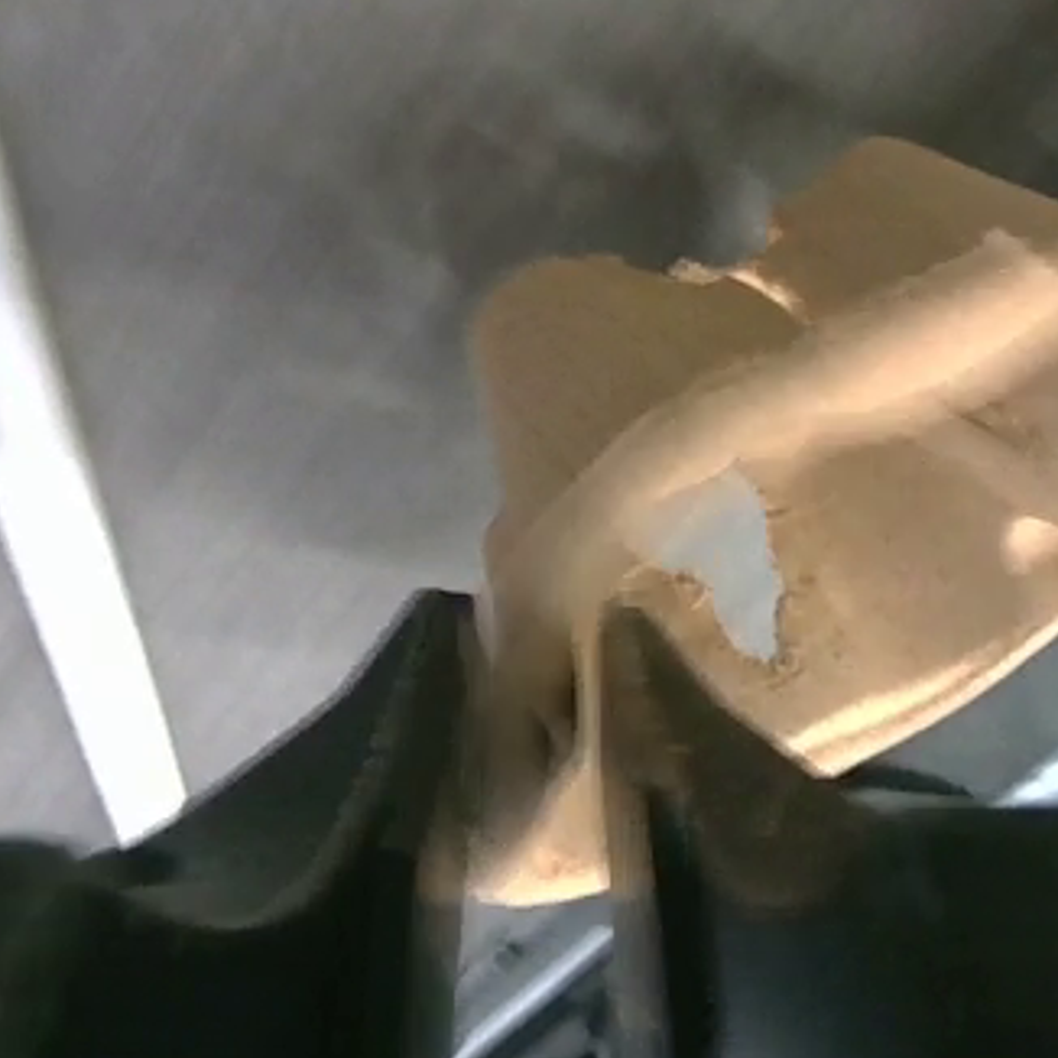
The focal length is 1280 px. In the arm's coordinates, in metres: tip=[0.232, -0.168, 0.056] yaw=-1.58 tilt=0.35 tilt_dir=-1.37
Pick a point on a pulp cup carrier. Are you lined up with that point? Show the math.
Pulp cup carrier: at (1046, 459)
Spot straight below the gripper: (422, 372)
Error right in the image ~ 0.057 m
Error up in the image ~ 0.019 m (as if seen from straight overhead; perspective puts the point's pixel below the landing spot)
Image right, in the arm's axes = (cos(yaw), sin(yaw)) = (cos(-1.58), sin(-1.58)) = (-0.009, -1.000)
Image up, in the arm's axes = (-sin(yaw), cos(yaw)) = (1.000, -0.009)
Move = error right * image right + error up * image up = 0.057 * (-0.009, -1.000) + 0.019 * (1.000, -0.009) = (0.018, -0.057) m
Target = tip + move = (0.232, -0.168) + (0.018, -0.057) = (0.250, -0.225) m
Length of the move = sqrt(0.018**2 + (-0.057)**2) = 0.060 m
Lined up (within 0.02 m)? 0.060 >= 0.02, so no
